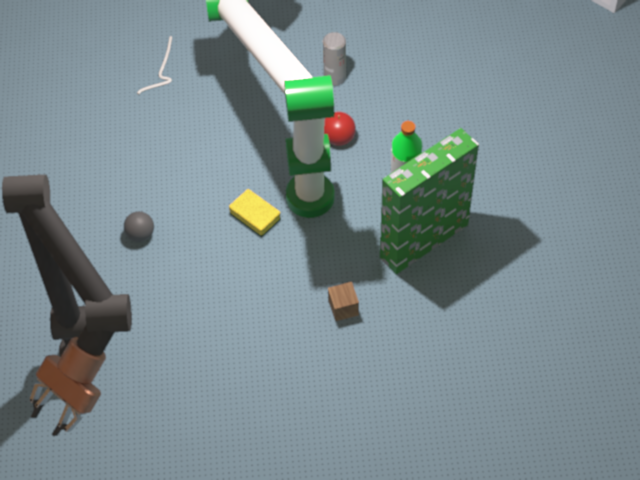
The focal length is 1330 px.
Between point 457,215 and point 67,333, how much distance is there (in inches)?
33.58

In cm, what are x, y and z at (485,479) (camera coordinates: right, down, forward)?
(32.1, 46.4, 257.4)

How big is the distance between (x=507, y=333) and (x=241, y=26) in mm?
840

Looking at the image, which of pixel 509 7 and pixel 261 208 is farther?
pixel 509 7

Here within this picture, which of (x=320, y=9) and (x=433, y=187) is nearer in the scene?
(x=433, y=187)

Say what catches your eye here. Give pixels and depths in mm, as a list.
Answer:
- box (427, 200): 2684 mm
- can (334, 57): 3040 mm

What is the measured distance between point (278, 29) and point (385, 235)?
2.382 ft

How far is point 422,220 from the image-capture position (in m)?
2.733

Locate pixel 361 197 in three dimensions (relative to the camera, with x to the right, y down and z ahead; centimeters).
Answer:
(9.2, -9.4, 294.9)

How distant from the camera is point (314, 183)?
2.851m

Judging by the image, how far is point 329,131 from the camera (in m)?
2.981

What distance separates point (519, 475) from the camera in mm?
2577

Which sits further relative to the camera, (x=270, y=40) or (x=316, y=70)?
(x=316, y=70)

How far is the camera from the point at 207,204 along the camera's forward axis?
2.946 meters

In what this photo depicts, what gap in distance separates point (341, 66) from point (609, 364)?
0.926 meters

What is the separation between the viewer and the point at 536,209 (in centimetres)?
292.2

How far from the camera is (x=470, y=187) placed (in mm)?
2775

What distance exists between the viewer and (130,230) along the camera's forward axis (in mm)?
2847
